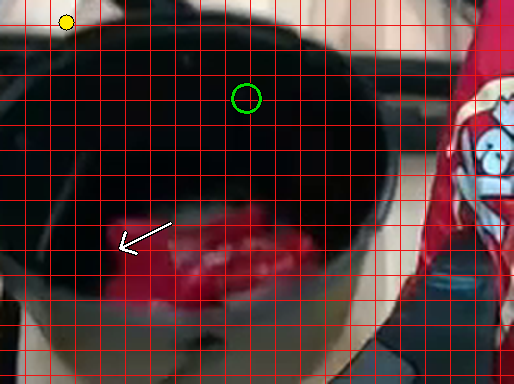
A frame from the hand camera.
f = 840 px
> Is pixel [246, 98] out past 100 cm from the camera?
No.
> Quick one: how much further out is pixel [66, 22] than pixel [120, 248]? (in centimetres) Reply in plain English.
Roughly 15.4 cm farther from the camera.
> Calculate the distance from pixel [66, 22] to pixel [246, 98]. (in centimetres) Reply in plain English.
Around 22.4 cm, point to point.
